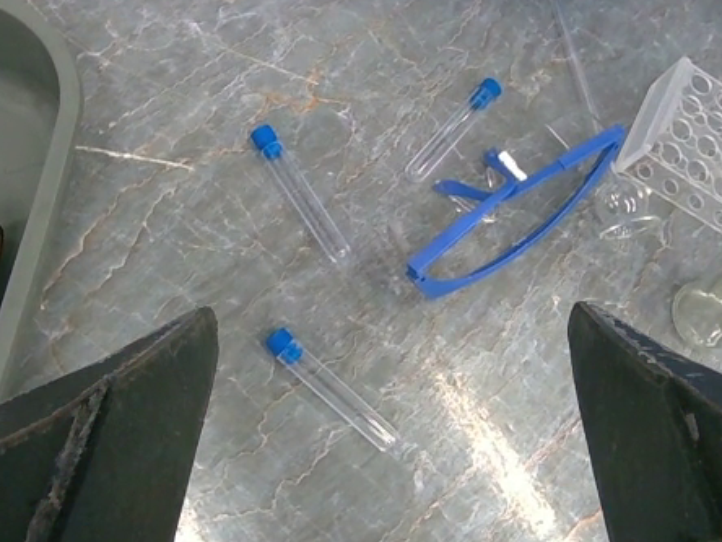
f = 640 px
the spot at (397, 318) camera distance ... 0.35 meters.
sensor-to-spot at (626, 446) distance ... 0.11 meters.
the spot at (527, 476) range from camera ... 0.34 meters.
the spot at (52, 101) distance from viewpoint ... 0.34 meters.
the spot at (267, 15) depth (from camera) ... 0.38 meters.
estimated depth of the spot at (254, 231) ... 0.35 meters.
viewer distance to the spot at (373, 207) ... 0.36 meters.
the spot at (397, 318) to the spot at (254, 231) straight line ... 0.09 meters.
